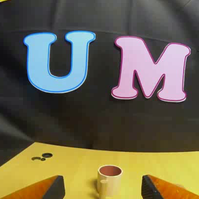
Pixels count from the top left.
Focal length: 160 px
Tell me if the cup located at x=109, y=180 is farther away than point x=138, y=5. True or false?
false
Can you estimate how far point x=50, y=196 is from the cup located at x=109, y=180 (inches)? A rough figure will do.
About 14 inches, straight-line.
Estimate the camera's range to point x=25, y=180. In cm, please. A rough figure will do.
Somewhere near 42 centimeters.
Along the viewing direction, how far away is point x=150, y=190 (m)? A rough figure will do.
About 0.11 meters.
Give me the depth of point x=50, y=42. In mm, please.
About 614 millimeters from the camera.
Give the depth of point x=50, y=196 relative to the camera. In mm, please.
Estimated at 96 millimeters.
